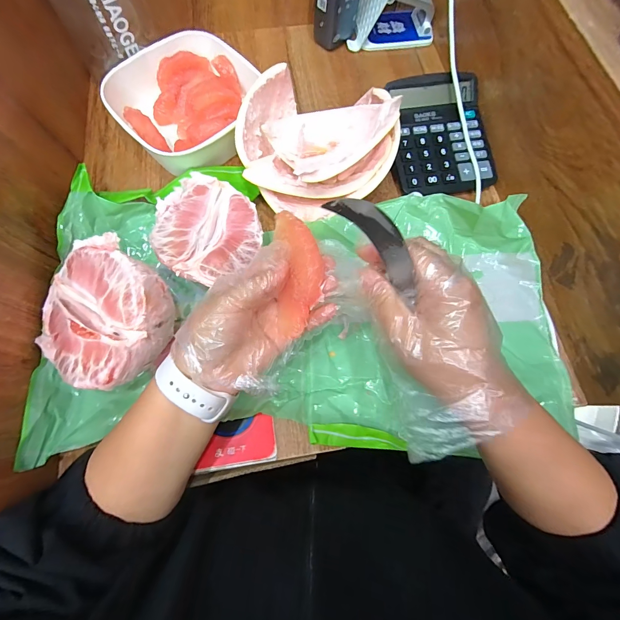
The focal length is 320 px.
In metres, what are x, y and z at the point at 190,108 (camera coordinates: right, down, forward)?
(-0.150, -0.252, 0.376)

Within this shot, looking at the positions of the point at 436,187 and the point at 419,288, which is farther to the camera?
the point at 436,187

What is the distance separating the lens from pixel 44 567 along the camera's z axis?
198 mm

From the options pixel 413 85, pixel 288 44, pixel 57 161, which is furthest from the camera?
pixel 288 44

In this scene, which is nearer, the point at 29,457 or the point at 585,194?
the point at 29,457

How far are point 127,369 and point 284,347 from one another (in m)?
0.13

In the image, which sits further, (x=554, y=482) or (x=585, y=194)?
(x=585, y=194)

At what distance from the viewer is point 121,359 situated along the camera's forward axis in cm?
24.6

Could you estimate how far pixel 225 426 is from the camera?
305 mm

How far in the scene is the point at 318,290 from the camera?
0.23 m

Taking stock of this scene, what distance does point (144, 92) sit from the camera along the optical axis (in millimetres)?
383

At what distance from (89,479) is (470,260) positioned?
1.312ft

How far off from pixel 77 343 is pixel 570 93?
47.6cm

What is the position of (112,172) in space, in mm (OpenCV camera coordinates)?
(-247, -172, 378)

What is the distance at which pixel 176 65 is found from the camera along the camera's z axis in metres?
0.38

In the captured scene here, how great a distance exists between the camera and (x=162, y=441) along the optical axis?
0.23 metres

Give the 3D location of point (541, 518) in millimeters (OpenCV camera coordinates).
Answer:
(149, 134, 223)

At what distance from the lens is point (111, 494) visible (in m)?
0.23

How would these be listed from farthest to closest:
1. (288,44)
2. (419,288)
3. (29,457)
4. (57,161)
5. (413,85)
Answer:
1. (288,44)
2. (413,85)
3. (57,161)
4. (29,457)
5. (419,288)

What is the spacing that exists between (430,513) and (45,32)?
0.79 m

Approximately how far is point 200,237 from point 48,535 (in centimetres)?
24.5

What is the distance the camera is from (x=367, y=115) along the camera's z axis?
1.058 ft

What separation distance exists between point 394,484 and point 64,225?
566 mm
